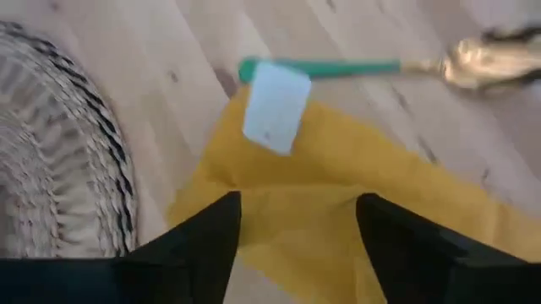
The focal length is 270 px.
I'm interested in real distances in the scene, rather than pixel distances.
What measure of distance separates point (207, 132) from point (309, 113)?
0.078 meters

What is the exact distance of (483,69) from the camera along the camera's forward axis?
0.544 ft

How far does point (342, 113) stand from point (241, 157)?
73 mm

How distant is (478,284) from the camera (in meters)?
0.051

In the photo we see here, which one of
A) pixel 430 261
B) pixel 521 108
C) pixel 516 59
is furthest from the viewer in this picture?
pixel 521 108

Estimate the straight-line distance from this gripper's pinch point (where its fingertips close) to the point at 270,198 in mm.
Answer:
66

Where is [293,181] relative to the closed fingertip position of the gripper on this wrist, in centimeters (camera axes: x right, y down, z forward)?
(0.4, -0.1, 6.9)

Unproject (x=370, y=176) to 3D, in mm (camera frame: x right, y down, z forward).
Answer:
(62, 13, 171)

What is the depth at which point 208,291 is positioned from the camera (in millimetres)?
69

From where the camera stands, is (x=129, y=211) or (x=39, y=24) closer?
(x=129, y=211)

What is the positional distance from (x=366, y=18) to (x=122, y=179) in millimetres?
217

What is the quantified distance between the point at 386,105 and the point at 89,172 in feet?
0.743

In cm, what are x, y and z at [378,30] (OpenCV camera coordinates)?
(7.7, -9.0, 19.6)

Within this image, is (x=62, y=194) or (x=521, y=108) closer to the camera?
(x=521, y=108)

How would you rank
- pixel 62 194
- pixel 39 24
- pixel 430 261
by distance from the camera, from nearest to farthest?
1. pixel 430 261
2. pixel 62 194
3. pixel 39 24

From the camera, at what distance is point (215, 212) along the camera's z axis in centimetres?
8.4

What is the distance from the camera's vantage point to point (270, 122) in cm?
16.4

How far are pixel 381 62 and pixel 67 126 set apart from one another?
246 mm

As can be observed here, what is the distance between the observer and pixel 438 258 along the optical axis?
6.1cm

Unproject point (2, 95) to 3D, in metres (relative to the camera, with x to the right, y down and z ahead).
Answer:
(-0.226, -0.050, 0.228)

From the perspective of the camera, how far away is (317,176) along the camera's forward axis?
0.577ft

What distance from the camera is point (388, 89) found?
191 mm

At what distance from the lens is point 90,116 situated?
8.43 inches

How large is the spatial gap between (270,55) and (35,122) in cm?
19.9

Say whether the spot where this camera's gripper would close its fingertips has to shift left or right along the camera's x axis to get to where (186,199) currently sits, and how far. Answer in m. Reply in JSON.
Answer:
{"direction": "left", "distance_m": 0.071}

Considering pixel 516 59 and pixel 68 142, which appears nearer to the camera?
pixel 516 59

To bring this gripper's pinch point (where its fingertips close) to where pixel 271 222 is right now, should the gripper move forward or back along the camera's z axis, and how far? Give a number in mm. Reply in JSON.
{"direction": "forward", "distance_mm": 65}
